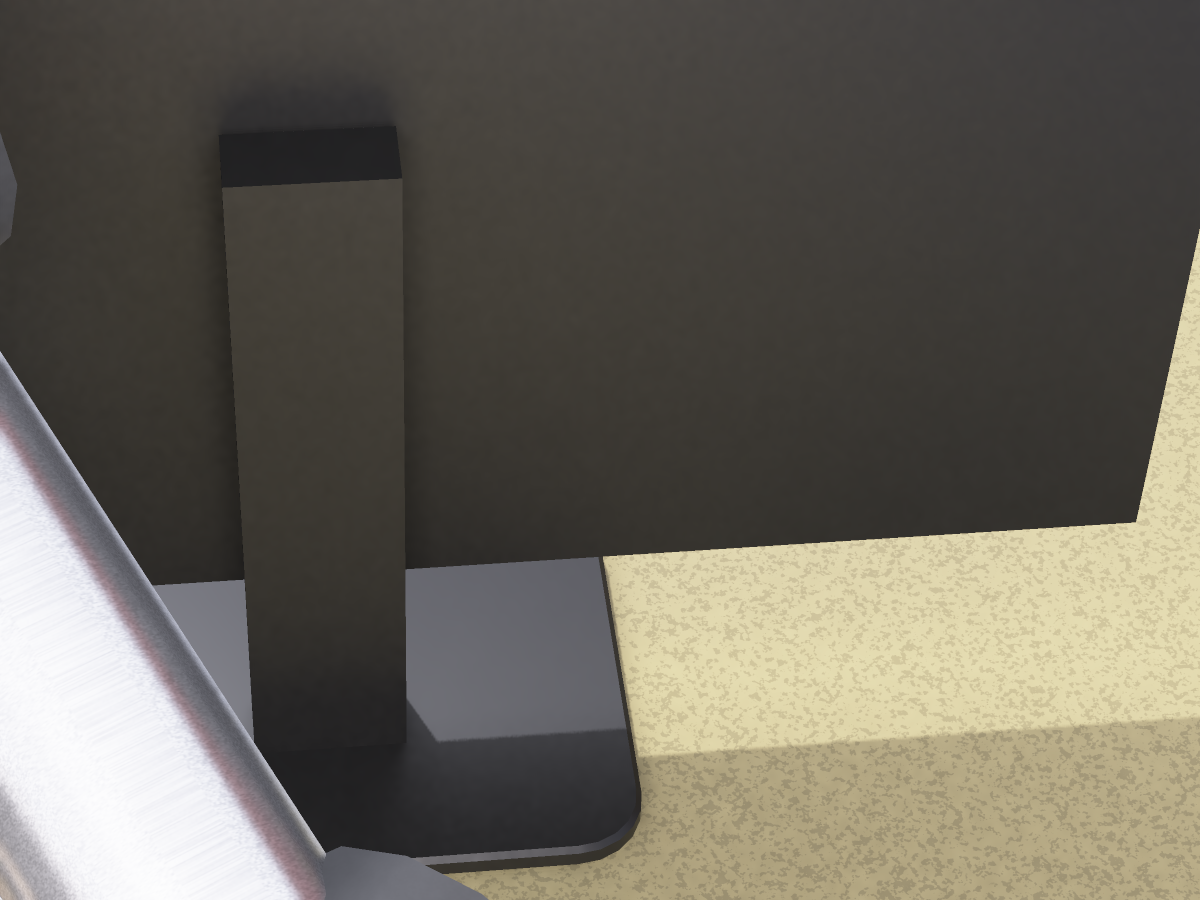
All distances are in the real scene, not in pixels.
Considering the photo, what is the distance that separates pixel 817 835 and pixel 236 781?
472 millimetres

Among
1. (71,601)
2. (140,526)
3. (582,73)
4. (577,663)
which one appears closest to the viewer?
(71,601)

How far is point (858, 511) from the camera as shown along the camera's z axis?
47.28 inches

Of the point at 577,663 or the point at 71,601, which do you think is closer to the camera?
the point at 71,601

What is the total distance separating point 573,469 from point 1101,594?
0.246m

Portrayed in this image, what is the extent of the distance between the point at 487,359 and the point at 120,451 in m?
0.129

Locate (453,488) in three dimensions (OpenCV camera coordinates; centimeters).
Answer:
(-5.1, 1.3, 116.7)

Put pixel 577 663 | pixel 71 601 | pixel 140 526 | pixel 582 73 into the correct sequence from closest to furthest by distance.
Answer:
pixel 71 601 → pixel 582 73 → pixel 140 526 → pixel 577 663

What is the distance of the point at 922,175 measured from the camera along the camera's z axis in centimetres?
109.0

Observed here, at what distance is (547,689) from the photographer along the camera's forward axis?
1.241 meters

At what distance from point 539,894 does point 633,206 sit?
0.259m

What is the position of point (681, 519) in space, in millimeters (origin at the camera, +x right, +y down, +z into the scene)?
(29, 25, 1193)

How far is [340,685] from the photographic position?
1.194 meters

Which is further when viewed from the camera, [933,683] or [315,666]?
[933,683]

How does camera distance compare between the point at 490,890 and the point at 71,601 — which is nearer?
the point at 71,601

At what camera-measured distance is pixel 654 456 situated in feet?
3.832

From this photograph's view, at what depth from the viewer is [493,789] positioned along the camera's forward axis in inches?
47.53

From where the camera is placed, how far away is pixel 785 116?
1065 millimetres

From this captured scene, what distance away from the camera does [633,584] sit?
1293mm

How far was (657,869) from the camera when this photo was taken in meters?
1.197

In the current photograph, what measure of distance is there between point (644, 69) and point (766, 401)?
15.7 cm

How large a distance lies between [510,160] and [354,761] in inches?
10.26

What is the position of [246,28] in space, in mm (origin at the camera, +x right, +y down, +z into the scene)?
(-107, -127, 1014)
